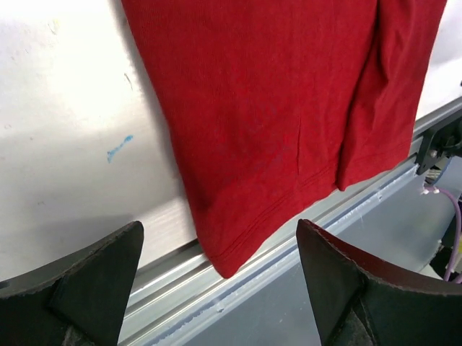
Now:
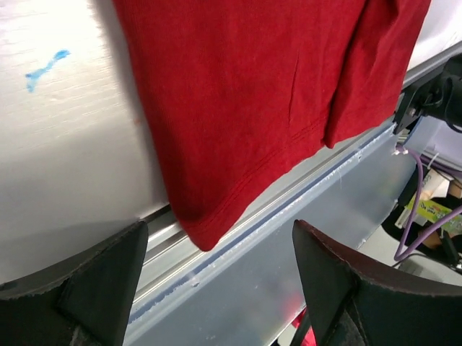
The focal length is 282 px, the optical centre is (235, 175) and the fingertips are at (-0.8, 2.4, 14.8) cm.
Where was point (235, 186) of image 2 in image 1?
[251, 224]
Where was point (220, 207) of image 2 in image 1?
[238, 241]
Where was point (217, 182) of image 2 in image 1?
[236, 221]
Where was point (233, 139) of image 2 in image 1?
[248, 187]
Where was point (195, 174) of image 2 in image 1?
[217, 215]
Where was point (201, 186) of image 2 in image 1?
[222, 224]
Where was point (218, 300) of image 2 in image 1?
[243, 330]
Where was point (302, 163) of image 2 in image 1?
[315, 205]
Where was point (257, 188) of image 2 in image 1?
[272, 226]
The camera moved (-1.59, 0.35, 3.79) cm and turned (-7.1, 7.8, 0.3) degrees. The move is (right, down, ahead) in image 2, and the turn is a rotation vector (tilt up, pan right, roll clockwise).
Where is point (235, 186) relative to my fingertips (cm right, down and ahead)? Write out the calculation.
Match in image 1: (251, 224)
Lens distortion: small
With the camera's turn undone = (251, 224) rotated by (7.1, -7.8, -0.3) degrees = (213, 189)
Disparity in x = 213 − 235 = -22 px
Pixels from centre = 213 − 235 = -22 px
Depth = (focal length × move right − pixels from centre × move ahead) / disparity = (282 × (-1.59) − (-22) × 3.79) / (-22) = (-448.38 − (-83.38)) / (-22) = -365 / (-22) = 16.6 cm
Right of the camera = (x − centre x) × depth / focal length = (235 − 235) × 16.6 / 282 = 0.0 cm
Down from the camera = (y − centre y) × depth / focal length = (186 − 175) × 16.6 / 282 = 0.6 cm
Offset = (right, down, depth) − fingertips = (0.0, 0.6, 16.6) − (-0.8, 2.4, 14.8) = (0.8, -1.8, 1.8) cm
Between the fingers? no
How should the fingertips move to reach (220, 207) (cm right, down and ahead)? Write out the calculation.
Match in image 1: (238, 241)
Lens distortion: small
With the camera's turn undone = (238, 241) rotated by (7.1, -7.8, -0.3) degrees = (200, 205)
Disparity in x = 200 − 220 = -20 px
Pixels from centre = 200 − 235 = -35 px
Depth = (focal length × move right − pixels from centre × move ahead) / disparity = (282 × (-1.59) − (-35) × 3.79) / (-20) = (-448.38 − (-132.65)) / (-20) = -315.73 / (-20) = 15.8 cm
Right of the camera = (x − centre x) × depth / focal length = (220 − 235) × 15.8 / 282 = -0.8 cm
Down from the camera = (y − centre y) × depth / focal length = (207 − 175) × 15.8 / 282 = 1.8 cm
Offset = (right, down, depth) − fingertips = (-0.8, 1.8, 15.8) − (-0.8, 2.4, 14.8) = (0.0, -0.6, 1.0) cm
Between the fingers? maybe
